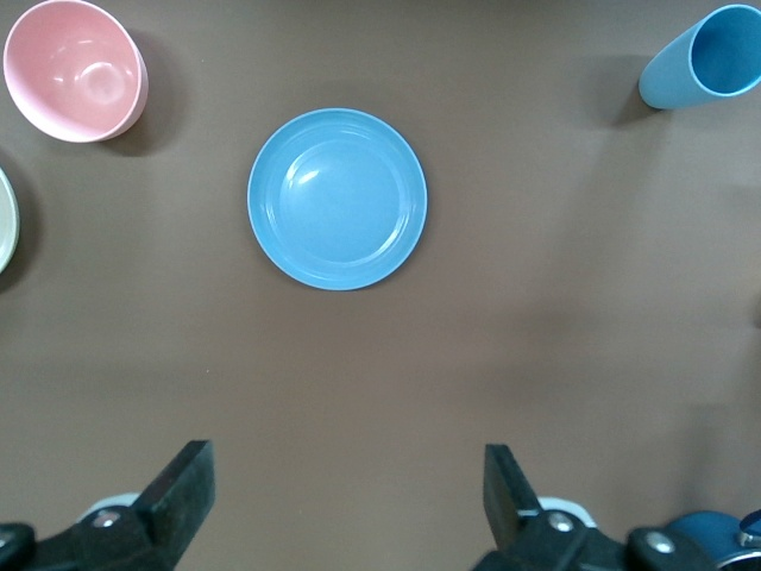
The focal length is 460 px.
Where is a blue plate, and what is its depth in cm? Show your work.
Position in the image: (337, 183)
Edge pixels: (337, 108), (337, 289)
Apparent span = 289 - 108 = 181 px
Real span ≈ 20.0 cm
Distance = focal length · real span / apparent span = 460 · 20.0 / 181 = 50.8 cm
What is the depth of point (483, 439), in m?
0.58
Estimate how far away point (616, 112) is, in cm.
52.0
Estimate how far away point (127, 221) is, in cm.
53.3
